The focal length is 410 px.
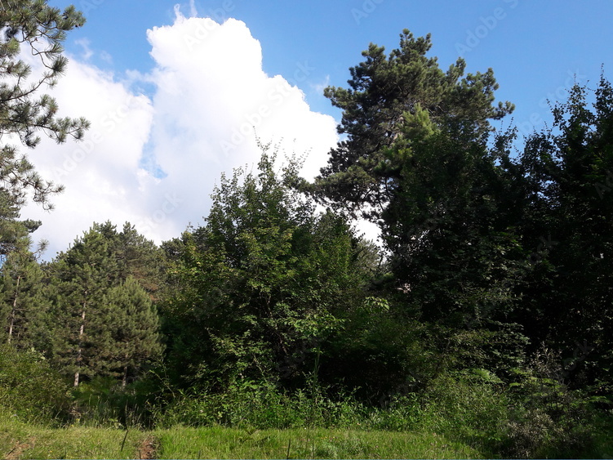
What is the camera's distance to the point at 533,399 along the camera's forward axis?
6.81 m

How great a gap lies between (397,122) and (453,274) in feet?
33.4

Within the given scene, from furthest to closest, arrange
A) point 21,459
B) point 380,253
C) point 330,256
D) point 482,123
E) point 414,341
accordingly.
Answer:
1. point 482,123
2. point 380,253
3. point 330,256
4. point 414,341
5. point 21,459

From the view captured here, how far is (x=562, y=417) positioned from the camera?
643 cm

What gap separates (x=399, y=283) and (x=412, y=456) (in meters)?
9.50

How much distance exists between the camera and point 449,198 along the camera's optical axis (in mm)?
14261

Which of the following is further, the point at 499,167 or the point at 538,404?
the point at 499,167

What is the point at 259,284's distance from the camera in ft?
36.6

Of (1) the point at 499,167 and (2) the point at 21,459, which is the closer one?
(2) the point at 21,459

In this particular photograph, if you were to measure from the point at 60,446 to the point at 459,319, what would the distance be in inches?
390

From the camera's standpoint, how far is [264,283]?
11.4 meters

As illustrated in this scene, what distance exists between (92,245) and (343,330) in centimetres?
3036

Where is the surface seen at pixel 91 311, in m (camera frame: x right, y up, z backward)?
(-16.69, -6.32, -32.08)

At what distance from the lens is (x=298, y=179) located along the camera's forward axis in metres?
14.2

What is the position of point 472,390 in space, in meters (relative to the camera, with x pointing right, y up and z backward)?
(3.82, -3.68, -9.34)

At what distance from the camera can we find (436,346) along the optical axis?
1098cm

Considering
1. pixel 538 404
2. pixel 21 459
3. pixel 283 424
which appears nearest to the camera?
pixel 21 459

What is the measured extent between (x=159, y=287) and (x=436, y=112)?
33338mm

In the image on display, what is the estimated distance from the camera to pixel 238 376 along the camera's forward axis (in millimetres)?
10765

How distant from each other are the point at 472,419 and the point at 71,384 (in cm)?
3072

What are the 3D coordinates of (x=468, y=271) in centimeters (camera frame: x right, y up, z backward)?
(507, -129, -1264)

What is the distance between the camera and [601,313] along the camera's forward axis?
10867mm

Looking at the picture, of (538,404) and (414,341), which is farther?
(414,341)
